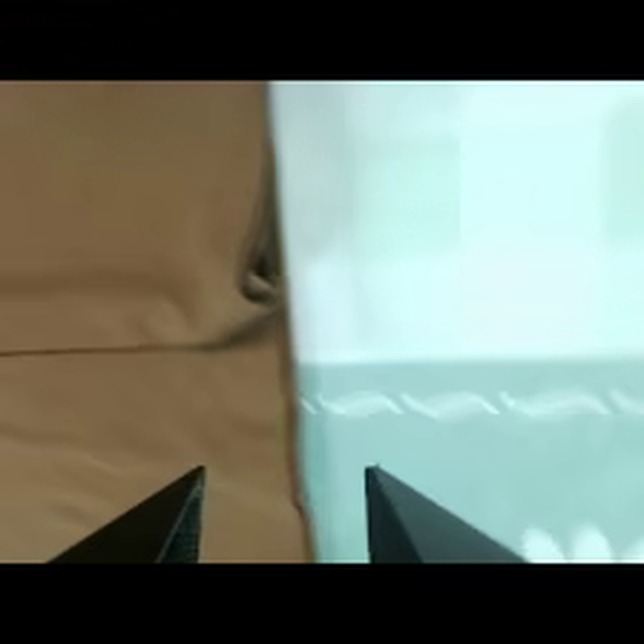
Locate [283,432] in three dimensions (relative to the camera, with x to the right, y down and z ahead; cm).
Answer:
(0.2, 3.3, 29.3)

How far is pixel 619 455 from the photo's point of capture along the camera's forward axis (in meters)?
0.239

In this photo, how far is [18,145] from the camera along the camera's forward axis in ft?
0.896

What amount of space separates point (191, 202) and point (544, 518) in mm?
187

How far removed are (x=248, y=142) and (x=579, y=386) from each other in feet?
0.481

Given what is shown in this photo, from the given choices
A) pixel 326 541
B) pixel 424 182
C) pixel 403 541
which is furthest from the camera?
pixel 326 541

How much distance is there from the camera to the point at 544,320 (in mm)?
228

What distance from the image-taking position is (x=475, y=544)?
0.140 metres

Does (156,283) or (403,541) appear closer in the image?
(403,541)

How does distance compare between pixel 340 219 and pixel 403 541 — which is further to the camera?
pixel 340 219

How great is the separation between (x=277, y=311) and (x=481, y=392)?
3.36 inches

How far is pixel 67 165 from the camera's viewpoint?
0.269 meters

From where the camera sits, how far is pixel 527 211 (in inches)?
8.37

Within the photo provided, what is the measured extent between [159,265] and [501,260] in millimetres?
136

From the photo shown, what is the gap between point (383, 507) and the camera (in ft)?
0.562

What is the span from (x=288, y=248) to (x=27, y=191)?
0.120m

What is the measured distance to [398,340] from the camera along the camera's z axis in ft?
0.831

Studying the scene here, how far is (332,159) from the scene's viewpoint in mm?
228

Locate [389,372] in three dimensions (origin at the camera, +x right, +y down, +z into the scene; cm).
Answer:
(4.4, 0.6, 26.2)

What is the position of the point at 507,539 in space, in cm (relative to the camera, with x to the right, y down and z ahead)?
(9.4, 7.5, 27.1)

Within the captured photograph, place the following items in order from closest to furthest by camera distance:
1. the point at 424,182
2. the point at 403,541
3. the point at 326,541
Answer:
the point at 403,541 < the point at 424,182 < the point at 326,541

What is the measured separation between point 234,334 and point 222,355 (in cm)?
1.2
